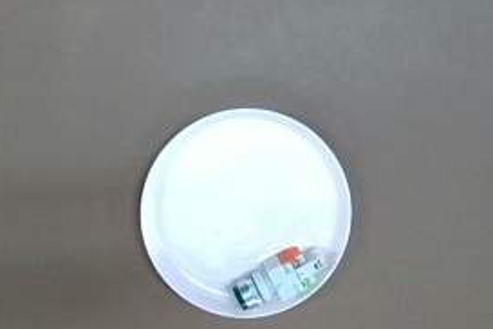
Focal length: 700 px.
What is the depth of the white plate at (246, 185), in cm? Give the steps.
Physical span ≈ 18.5 cm
Edge pixels: (141, 213), (351, 213)
Span in the image = 351 - 141 = 210 px
Distance from the camera = focal length · physical span / span in the image = 700 · 18.5 / 210 = 61.7 cm
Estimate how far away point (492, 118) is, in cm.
62.5
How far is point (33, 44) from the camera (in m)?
0.615
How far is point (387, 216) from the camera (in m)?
0.630
